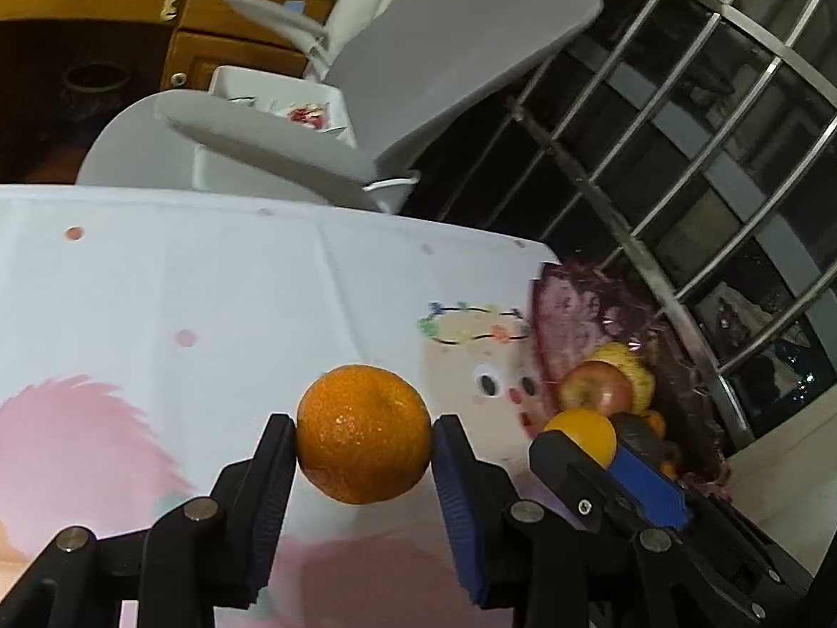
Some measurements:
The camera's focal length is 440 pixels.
(1) Sweeping a sheet leftward across the whole view, which ends up covered first: the yellow fruit at (587, 427) or the orange at (361, 420)?
Solution: the yellow fruit
(2) If this photo were mirrored horizontally, would the yellow fruit at (587, 427) appear to the right or left of the orange at (361, 420)?
Solution: left
